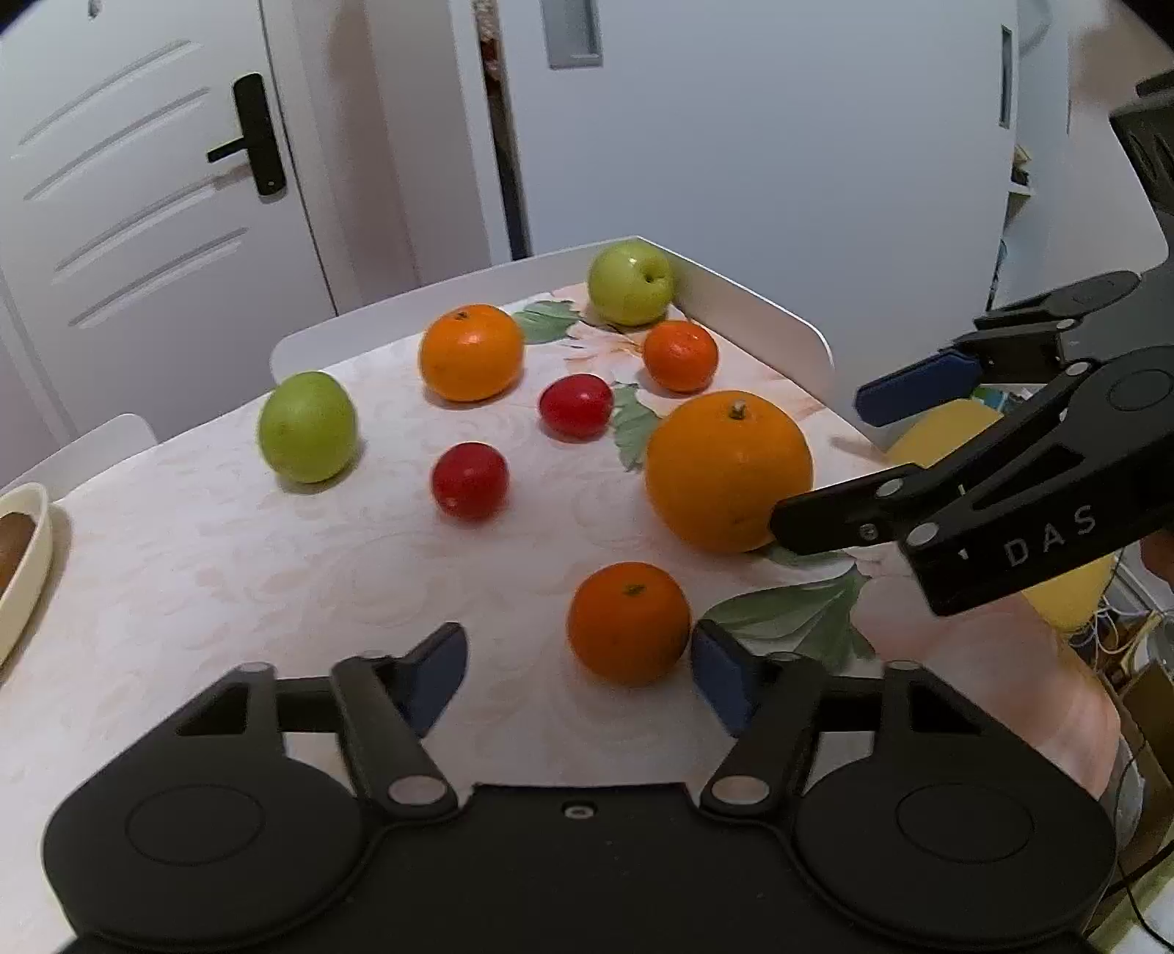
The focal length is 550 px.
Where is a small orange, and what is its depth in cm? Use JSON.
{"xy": [629, 624], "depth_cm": 14.5}
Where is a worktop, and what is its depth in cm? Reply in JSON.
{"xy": [220, 588], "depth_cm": 20.6}
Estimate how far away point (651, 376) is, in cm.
28.9
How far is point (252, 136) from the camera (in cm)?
74.1
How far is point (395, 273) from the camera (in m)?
1.09
